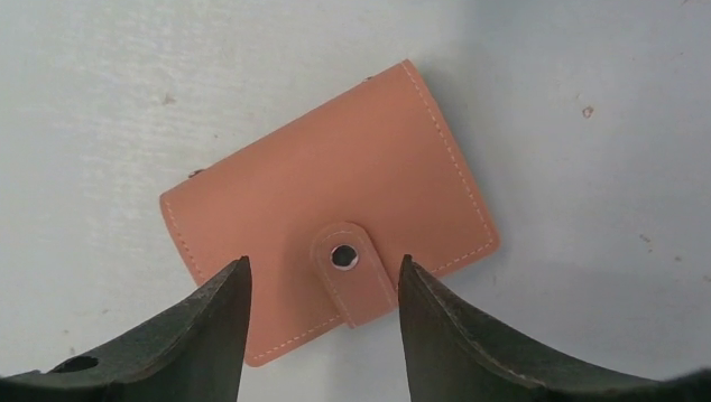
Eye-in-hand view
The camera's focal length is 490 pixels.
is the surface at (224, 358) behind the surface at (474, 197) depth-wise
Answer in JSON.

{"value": false}

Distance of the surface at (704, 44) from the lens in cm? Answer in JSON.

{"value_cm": 18.7}

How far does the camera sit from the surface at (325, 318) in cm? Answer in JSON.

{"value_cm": 17.4}

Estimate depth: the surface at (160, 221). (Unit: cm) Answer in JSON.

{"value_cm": 19.3}

